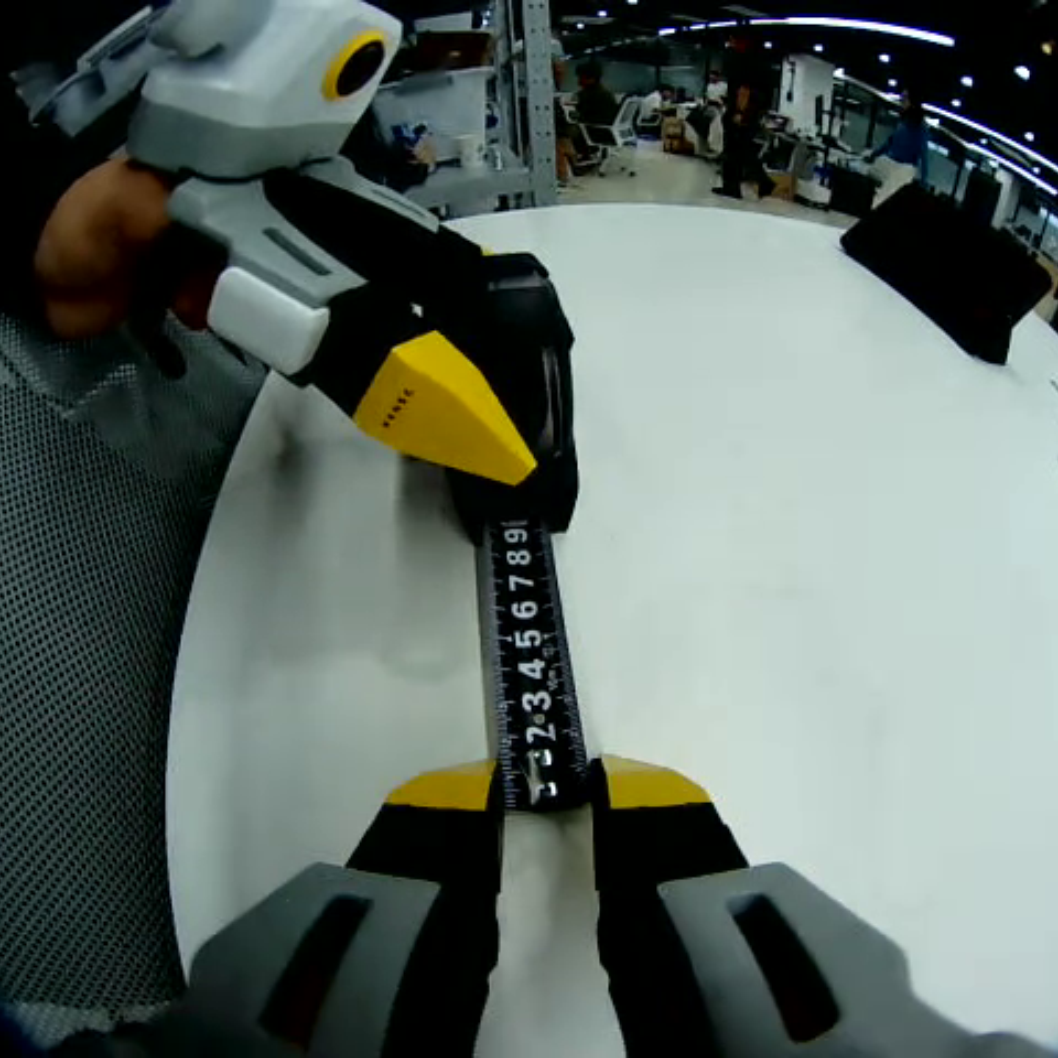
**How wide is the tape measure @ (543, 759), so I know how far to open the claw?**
Around 2.3 centimeters across.

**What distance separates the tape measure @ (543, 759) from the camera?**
I'd estimate 11.4 centimeters.

